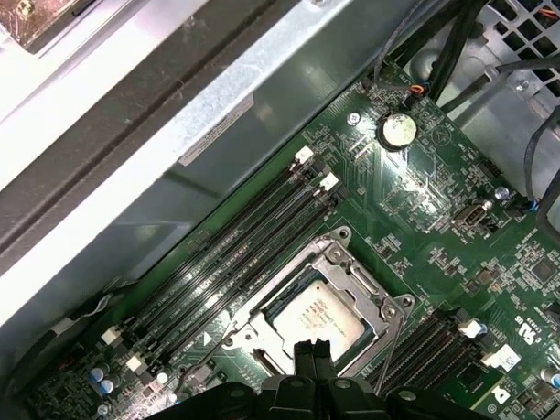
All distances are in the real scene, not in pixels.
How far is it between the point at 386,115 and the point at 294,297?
0.119m

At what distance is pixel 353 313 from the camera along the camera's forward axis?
8.23 inches

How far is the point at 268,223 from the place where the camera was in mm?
216

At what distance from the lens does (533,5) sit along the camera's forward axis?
0.650 ft

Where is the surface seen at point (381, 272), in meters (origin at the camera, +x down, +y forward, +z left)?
(0.037, 0.217, -0.061)

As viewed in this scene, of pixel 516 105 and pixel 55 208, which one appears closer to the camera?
pixel 55 208

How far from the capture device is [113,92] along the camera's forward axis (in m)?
0.068

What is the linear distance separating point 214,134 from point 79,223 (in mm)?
55

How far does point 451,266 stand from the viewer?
0.711 feet

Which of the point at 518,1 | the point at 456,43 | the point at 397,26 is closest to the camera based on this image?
the point at 397,26

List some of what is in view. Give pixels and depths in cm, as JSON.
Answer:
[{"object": "cpu", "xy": [316, 311], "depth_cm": 20.8}, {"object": "green board", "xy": [425, 198], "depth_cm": 21.9}]

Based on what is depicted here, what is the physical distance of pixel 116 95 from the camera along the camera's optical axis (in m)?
0.068

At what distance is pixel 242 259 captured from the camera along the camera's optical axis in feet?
0.702

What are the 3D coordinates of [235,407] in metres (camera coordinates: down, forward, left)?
(0.052, 0.095, 0.012)

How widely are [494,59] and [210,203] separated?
20.9 centimetres

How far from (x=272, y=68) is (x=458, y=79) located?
8.52 inches

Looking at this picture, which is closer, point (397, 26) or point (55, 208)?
point (55, 208)

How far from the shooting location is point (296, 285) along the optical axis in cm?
21.3
